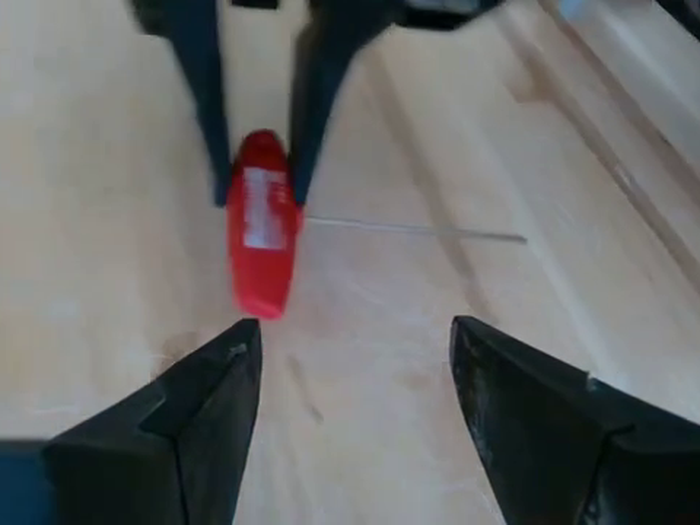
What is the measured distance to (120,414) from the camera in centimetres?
6.0

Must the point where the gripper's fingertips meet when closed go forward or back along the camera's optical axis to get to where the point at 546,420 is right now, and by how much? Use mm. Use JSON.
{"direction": "back", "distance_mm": 36}

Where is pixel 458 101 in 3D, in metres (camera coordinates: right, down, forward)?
(0.063, -0.095, 0.283)

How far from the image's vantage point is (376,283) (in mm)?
206

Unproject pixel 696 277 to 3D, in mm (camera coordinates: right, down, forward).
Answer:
(172, 8, 249)

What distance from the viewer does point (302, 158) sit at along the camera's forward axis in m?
0.18

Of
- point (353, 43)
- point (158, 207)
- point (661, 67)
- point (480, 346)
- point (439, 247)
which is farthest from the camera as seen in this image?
point (661, 67)

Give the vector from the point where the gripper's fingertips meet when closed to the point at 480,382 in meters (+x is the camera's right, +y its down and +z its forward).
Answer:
(0.024, 0.005, -0.016)

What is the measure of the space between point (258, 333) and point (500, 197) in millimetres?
186

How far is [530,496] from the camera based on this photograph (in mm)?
79

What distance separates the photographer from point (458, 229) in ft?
0.76

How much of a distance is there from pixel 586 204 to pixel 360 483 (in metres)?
0.19

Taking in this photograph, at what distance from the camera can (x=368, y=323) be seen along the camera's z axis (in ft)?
0.64

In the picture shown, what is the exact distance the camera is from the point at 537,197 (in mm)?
255

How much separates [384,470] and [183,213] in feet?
0.43

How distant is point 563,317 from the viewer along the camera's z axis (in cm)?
21.9

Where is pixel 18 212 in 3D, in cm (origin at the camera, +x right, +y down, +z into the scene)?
(-13.8, -2.1, 18.5)

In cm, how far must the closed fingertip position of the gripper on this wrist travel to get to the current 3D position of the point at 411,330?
9.2

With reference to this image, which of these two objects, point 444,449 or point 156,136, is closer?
point 444,449

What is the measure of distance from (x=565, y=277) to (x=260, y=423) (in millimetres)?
156

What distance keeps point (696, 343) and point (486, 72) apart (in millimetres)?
189

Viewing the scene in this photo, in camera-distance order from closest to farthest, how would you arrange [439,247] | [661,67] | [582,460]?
[582,460] → [439,247] → [661,67]

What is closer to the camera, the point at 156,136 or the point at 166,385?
the point at 166,385

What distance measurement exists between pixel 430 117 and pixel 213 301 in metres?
0.16

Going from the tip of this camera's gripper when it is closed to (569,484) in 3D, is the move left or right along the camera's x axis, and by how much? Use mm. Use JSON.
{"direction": "right", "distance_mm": 29}

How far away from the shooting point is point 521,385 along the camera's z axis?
0.08 meters
